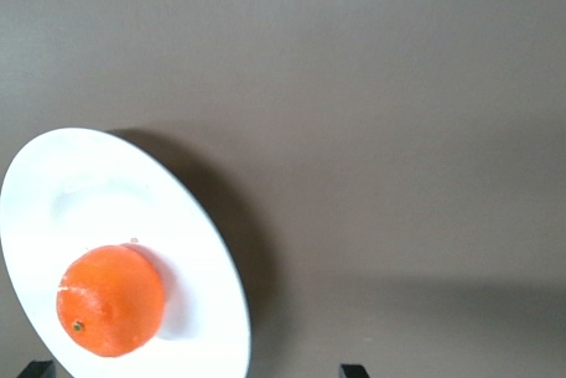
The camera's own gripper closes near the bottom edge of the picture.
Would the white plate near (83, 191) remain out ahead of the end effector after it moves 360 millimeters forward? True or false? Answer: false
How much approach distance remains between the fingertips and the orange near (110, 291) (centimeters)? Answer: Still 11.8 centimeters.
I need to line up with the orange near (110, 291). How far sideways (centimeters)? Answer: From here, 6.0 centimeters left.
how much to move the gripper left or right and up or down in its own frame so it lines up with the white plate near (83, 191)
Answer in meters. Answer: Shift 0.089 meters left and 0.047 meters up.
